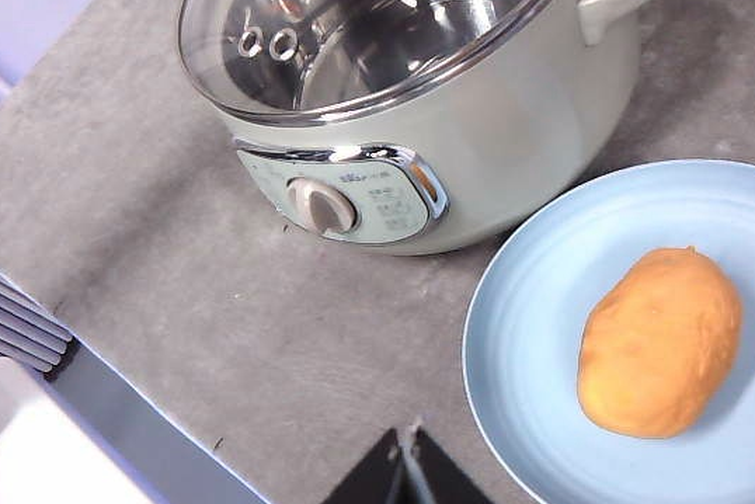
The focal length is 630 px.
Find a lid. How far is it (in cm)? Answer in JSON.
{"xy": [324, 79], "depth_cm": 42.5}
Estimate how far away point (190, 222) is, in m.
0.496
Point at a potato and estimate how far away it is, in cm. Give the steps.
Pixel: (661, 337)
Edges: (603, 426), (712, 263)
Span in the image = √((712 - 603)² + (426 - 263)²) = 196 px
Actual span ≈ 8.7 cm
Distance = focal length × actual span / span in the image = 630 × 8.7 / 196 = 28.0 cm
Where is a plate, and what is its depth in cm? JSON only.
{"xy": [748, 482], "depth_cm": 27.6}
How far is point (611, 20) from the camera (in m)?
0.286
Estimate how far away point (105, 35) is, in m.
0.685
